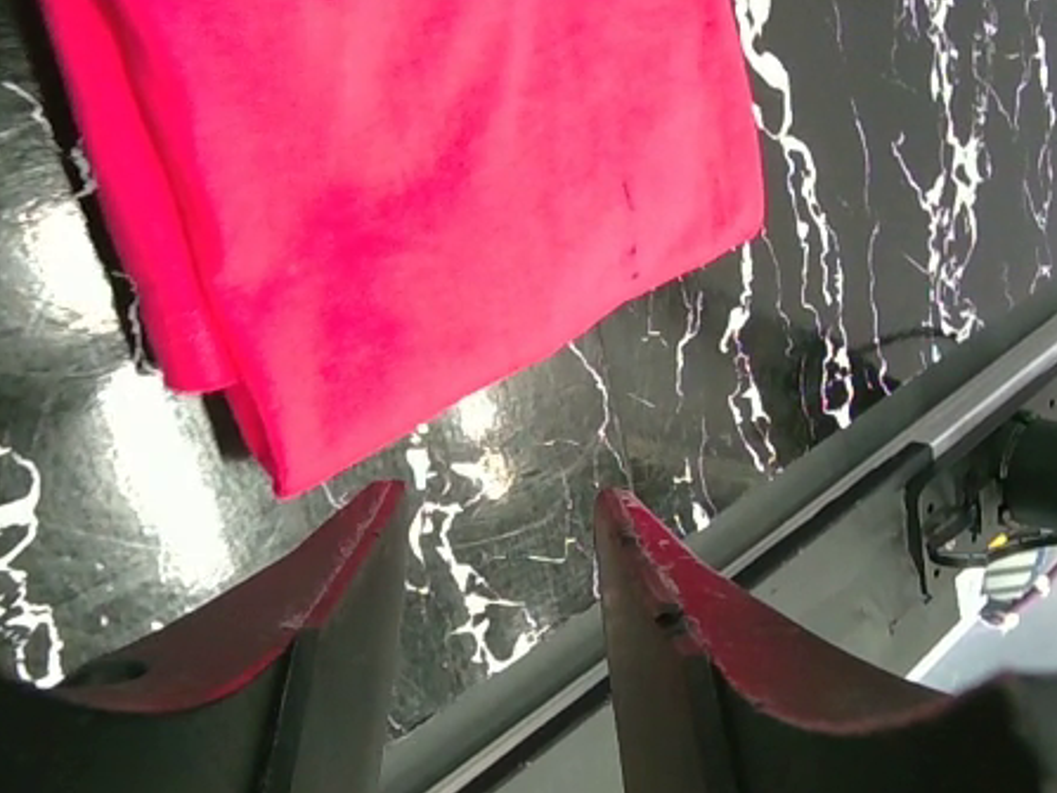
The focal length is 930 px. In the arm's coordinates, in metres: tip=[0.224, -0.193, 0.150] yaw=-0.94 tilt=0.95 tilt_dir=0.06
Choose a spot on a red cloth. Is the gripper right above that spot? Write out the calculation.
Red cloth: pixel (410, 98)
Where the gripper would land: (226, 411)
Gap right in the picture ≈ 0.050 m
Gap up in the picture ≈ 0.086 m
Picture right, in the arm's axes = (cos(yaw), sin(yaw)) = (cos(-0.94), sin(-0.94)) = (0.590, -0.808)
Picture up, in the arm's axes = (-sin(yaw), cos(yaw)) = (0.808, 0.590)
Move = gap right · picture right + gap up · picture up = 0.050 · (0.590, -0.808) + 0.086 · (0.808, 0.590) = (0.099, 0.010) m
Target = tip + move = (0.224, -0.193) + (0.099, 0.010) = (0.323, -0.183) m
Length of the move = √(0.099² + 0.010²) = 0.100 m
Lined up (within 0.02 m)? 0.100 ≥ 0.02, so no
